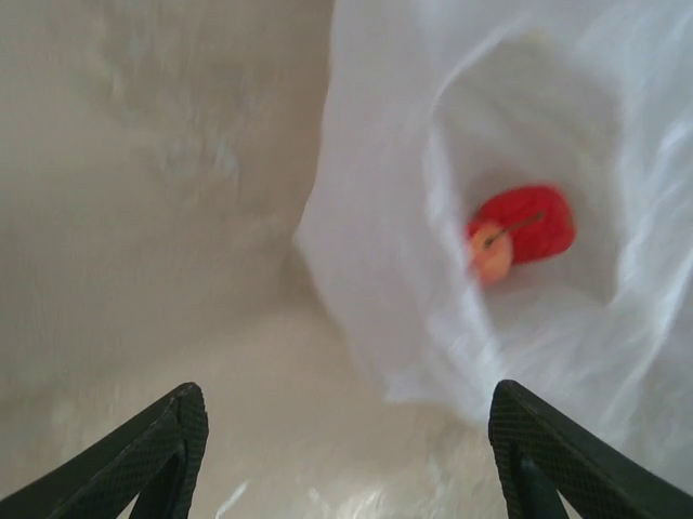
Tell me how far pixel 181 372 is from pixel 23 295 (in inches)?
2.76

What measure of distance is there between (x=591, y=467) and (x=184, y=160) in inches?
8.36

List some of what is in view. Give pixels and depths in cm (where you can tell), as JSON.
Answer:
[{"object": "red fruit", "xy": [521, 230], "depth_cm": 26.4}, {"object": "plastic bag", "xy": [412, 130]}]

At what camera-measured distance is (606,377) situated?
1.183 feet

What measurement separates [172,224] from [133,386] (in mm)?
76

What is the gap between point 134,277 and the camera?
0.190 meters

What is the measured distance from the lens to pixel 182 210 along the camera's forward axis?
0.210 metres

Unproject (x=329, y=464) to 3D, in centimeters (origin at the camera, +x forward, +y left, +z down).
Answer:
(21.4, 0.6, 10.6)

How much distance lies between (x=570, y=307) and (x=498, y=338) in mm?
99

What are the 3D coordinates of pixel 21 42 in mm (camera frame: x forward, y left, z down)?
(192, 148, -99)

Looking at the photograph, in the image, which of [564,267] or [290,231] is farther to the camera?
[564,267]

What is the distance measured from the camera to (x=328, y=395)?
0.734 feet

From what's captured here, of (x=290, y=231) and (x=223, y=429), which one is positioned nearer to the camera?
(x=223, y=429)

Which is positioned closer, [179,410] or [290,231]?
[179,410]

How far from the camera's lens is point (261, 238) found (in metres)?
0.228

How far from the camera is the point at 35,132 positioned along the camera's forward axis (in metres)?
0.185

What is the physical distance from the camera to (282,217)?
9.38 inches

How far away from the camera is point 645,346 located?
402 mm
